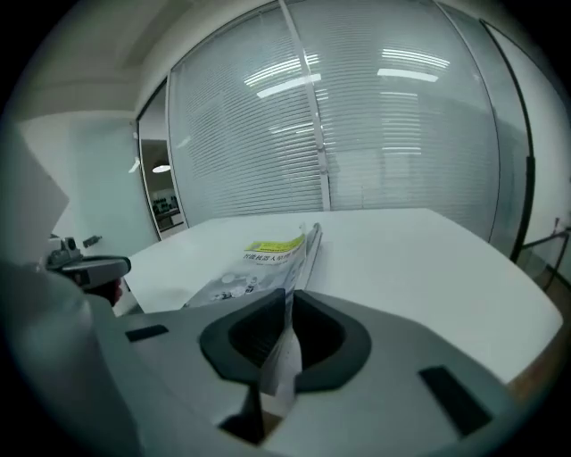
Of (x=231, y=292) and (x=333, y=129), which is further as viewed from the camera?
(x=333, y=129)

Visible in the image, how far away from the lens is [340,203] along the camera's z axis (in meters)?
0.566

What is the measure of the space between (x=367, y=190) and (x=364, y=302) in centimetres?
50.3

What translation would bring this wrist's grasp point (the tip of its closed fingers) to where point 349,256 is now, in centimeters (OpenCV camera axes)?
(11.8, 0.4, 12.5)

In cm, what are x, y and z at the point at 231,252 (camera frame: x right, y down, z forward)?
(-14.2, 6.7, 31.8)

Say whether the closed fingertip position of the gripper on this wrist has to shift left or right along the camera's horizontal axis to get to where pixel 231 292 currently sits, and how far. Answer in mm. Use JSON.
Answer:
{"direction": "left", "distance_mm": 68}

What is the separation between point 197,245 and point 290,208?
17.02 inches

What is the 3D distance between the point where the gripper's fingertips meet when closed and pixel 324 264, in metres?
0.137

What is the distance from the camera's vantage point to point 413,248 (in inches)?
8.05

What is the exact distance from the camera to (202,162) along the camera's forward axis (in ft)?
2.389

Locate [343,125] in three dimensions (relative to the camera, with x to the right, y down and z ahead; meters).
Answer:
(0.224, -0.406, 0.451)

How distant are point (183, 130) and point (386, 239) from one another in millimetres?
1276

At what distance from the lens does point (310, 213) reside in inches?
21.44

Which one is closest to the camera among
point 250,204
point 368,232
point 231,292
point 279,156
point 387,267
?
point 231,292

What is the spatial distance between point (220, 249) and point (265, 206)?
0.398m

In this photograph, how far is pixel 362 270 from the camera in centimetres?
19.1

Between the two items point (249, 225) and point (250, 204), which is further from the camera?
point (250, 204)

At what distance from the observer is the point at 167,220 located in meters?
1.791

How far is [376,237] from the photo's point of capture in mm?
273

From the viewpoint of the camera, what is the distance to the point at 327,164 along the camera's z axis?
529 millimetres

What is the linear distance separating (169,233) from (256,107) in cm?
202.3

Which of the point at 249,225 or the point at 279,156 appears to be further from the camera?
the point at 279,156

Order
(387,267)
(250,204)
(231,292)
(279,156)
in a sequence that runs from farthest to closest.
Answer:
(250,204), (279,156), (387,267), (231,292)

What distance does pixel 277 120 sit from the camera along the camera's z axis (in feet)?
1.728

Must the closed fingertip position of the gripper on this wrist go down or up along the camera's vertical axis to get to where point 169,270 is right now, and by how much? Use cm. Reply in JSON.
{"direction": "down", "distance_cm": 5.8}

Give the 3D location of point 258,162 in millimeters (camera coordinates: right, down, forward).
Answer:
(-151, -311, 628)

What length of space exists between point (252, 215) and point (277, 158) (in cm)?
33.0
